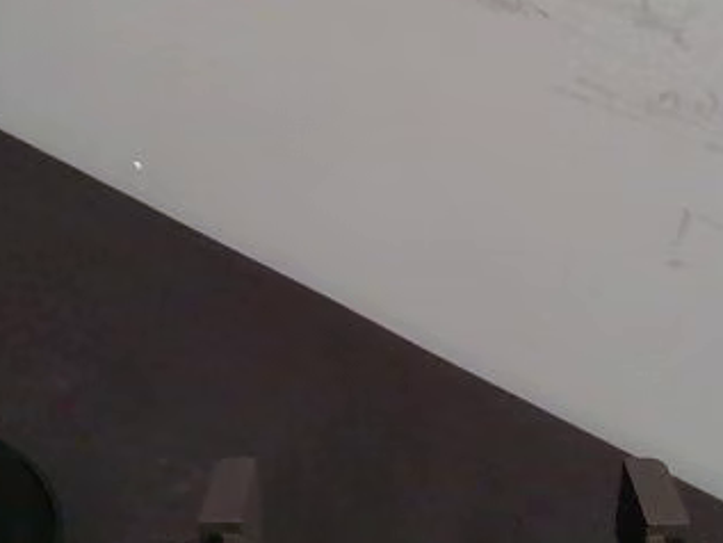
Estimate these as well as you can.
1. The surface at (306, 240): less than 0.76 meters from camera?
yes
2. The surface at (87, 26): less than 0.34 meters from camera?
no
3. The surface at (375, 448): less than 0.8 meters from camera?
yes
